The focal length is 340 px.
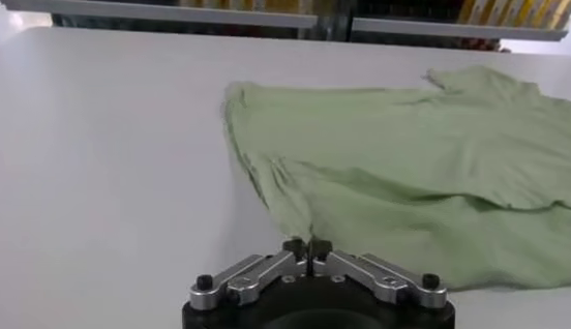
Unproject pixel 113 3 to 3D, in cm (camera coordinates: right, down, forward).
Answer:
(-46.9, -43.7, 91.6)

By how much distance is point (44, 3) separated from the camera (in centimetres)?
89.5

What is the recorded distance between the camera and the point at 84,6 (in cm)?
91.8

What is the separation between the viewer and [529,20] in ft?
3.834

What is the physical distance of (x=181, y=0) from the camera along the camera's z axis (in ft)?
3.150

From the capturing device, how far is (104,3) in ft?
2.989

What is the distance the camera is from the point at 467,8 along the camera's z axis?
1.116 metres

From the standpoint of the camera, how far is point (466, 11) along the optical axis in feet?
3.681

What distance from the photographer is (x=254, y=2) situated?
995 mm

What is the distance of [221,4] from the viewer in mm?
1001
